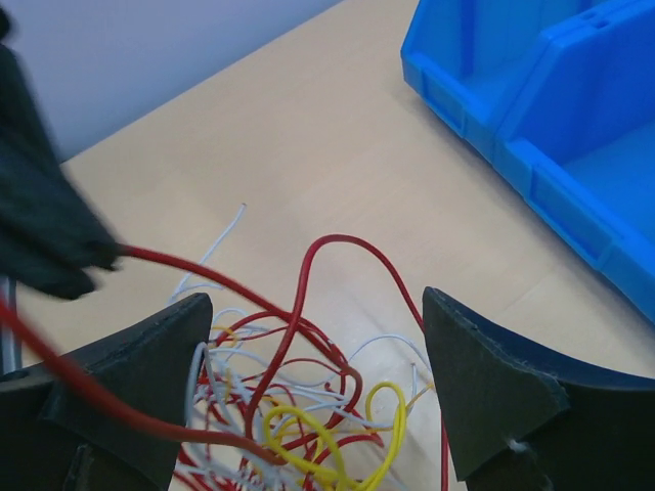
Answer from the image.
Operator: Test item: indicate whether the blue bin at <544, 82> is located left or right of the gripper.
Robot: right
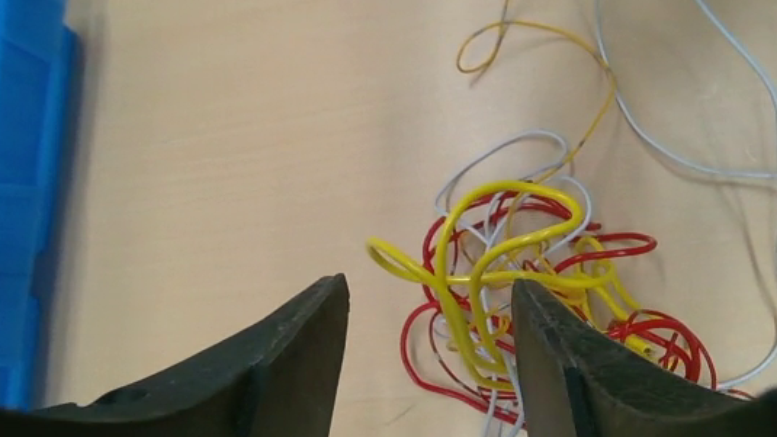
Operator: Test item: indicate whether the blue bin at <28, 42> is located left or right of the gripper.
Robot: left
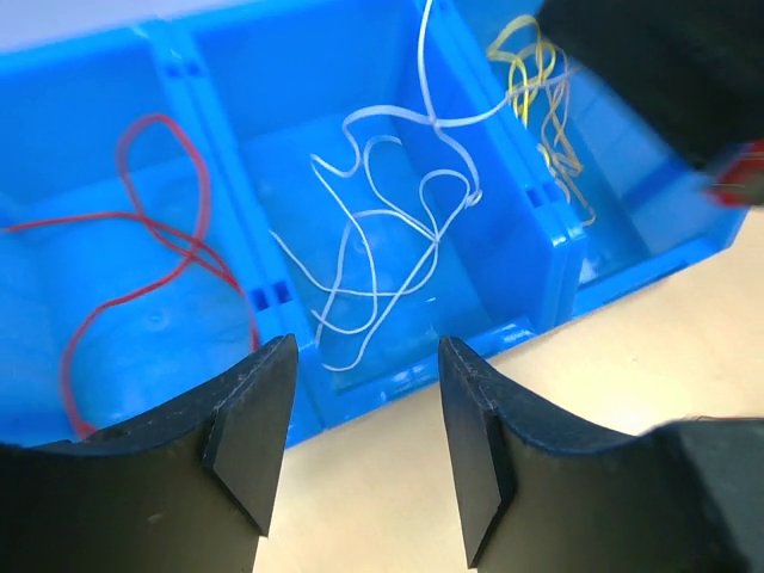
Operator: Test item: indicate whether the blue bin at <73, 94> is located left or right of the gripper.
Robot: left
